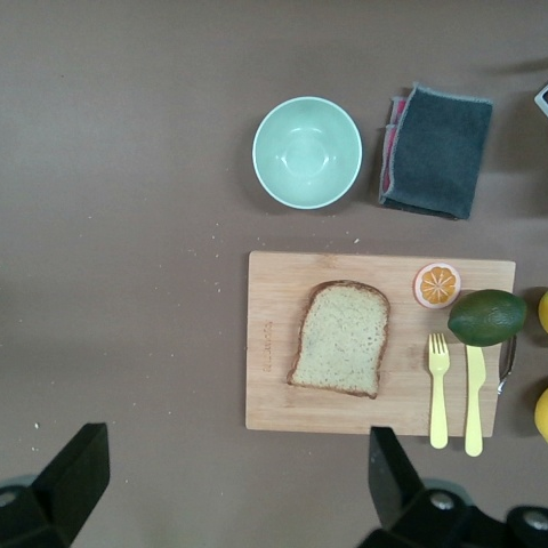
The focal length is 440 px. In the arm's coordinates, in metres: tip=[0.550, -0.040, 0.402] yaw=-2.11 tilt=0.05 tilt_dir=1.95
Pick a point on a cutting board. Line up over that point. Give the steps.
Cutting board: at (283, 279)
Going straight down, the gripper lands at: (270, 275)
Gap right in the image: about 0.016 m
Gap up in the image: about -0.006 m
Image right, in the arm's axes = (cos(yaw), sin(yaw)) = (cos(-2.11), sin(-2.11)) = (-0.513, -0.858)
Image up, in the arm's axes = (-sin(yaw), cos(yaw)) = (0.858, -0.513)
Move = gap right * image right + gap up * image up = 0.016 * (-0.513, -0.858) + (-0.006) * (0.858, -0.513) = (-0.013, -0.011) m
Goal = tip + move = (0.550, -0.040) + (-0.013, -0.011) = (0.537, -0.051) m
Distance to move = sqrt((-0.013)^2 + (-0.011)^2) = 0.017 m
Already lined up (within 0.02 m)? 0.017 < 0.02, so yes
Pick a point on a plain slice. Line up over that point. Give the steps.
Plain slice: at (344, 331)
Going straight down, the gripper lands at: (270, 275)
Gap right in the image: about 0.090 m
Gap up in the image: about -0.069 m
Image right, in the arm's axes = (cos(yaw), sin(yaw)) = (cos(-2.11), sin(-2.11)) = (-0.513, -0.858)
Image up, in the arm's axes = (-sin(yaw), cos(yaw)) = (0.858, -0.513)
Move = gap right * image right + gap up * image up = 0.090 * (-0.513, -0.858) + (-0.069) * (0.858, -0.513) = (-0.105, -0.042) m
Goal = tip + move = (0.550, -0.040) + (-0.105, -0.042) = (0.445, -0.082) m
Distance to move = sqrt((-0.105)^2 + (-0.042)^2) = 0.113 m
Already lined up (within 0.02 m)? 0.113 >= 0.02, so no
